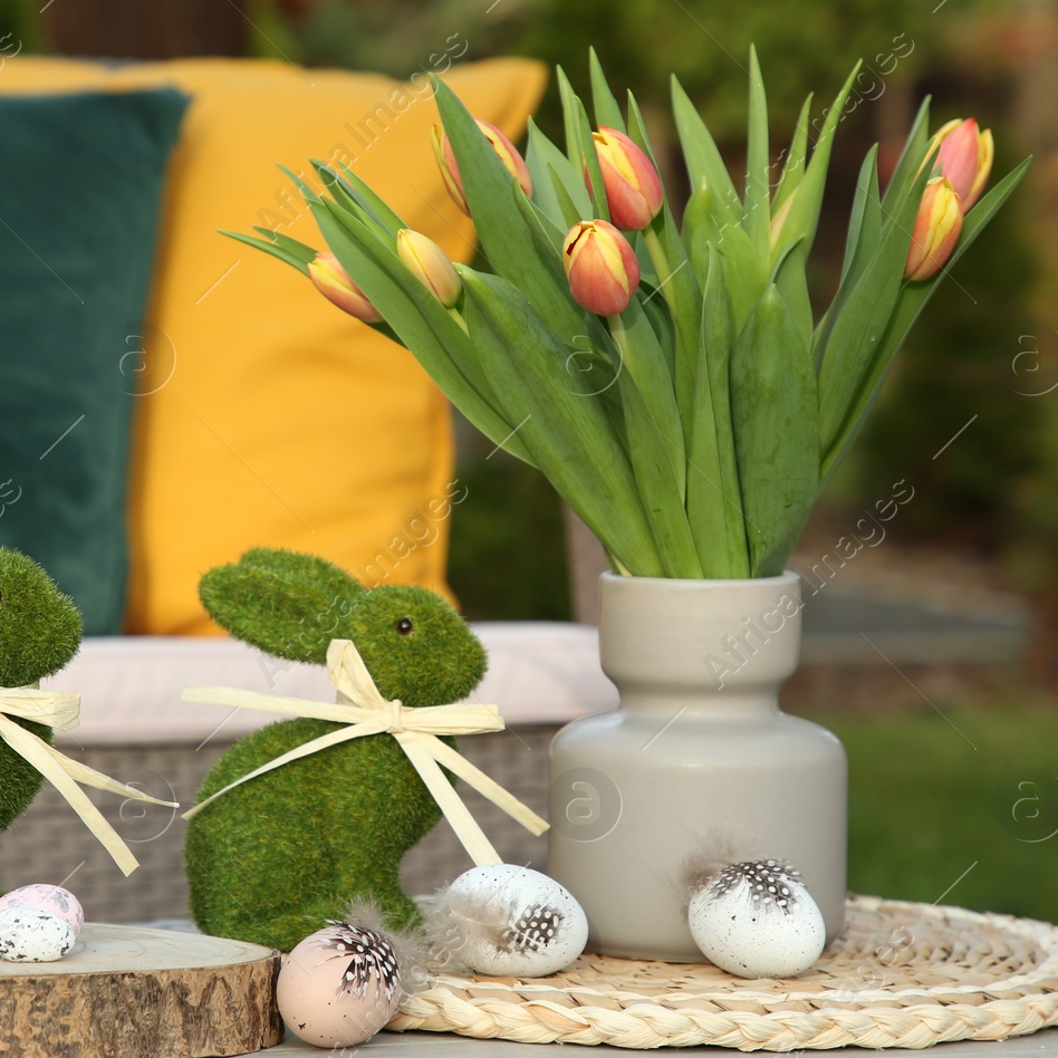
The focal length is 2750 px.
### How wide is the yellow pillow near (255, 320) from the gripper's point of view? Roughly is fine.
0.4 m

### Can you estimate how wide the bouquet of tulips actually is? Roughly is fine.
0.3 m

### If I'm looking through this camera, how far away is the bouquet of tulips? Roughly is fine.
1.2 m

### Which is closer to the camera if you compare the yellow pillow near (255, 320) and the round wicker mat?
the round wicker mat

